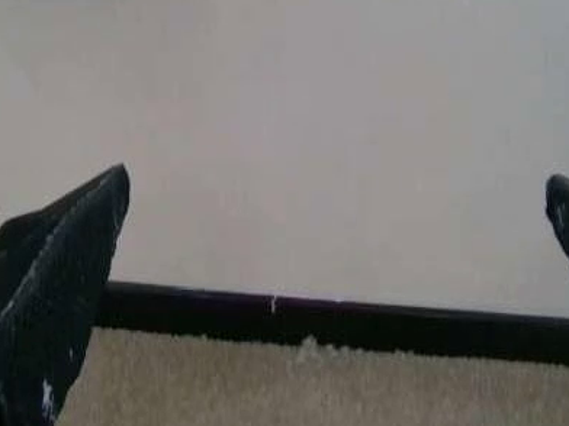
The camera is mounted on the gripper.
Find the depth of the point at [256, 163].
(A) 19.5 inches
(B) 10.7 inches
(A) 19.5 inches
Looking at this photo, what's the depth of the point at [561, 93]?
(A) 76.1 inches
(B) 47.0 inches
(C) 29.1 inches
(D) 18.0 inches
(D) 18.0 inches
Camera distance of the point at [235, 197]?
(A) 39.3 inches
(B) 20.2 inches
(B) 20.2 inches
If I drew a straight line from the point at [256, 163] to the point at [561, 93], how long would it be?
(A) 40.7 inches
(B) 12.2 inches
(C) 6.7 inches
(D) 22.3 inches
(B) 12.2 inches
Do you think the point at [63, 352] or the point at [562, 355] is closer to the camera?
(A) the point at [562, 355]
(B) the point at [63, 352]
(B) the point at [63, 352]
